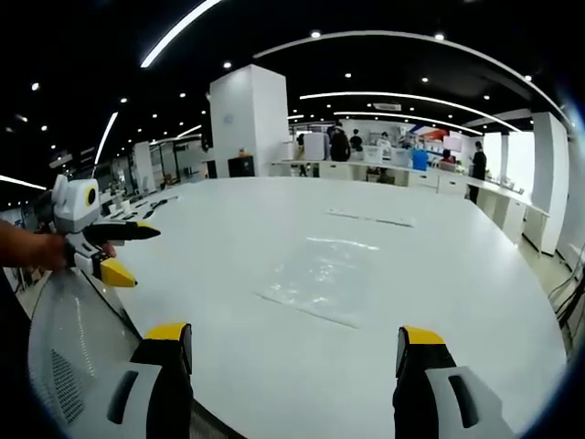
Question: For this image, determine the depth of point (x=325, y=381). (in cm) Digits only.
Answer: 16

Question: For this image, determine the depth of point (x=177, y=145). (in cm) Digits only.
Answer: 488

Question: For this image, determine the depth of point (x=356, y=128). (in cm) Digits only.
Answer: 538

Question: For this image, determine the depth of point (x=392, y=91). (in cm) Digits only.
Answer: 342

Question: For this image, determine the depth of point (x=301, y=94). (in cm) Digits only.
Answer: 413

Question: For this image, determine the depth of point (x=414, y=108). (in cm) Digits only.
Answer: 439

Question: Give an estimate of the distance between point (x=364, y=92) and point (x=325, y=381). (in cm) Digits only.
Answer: 547

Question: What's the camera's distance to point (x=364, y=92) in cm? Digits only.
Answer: 369

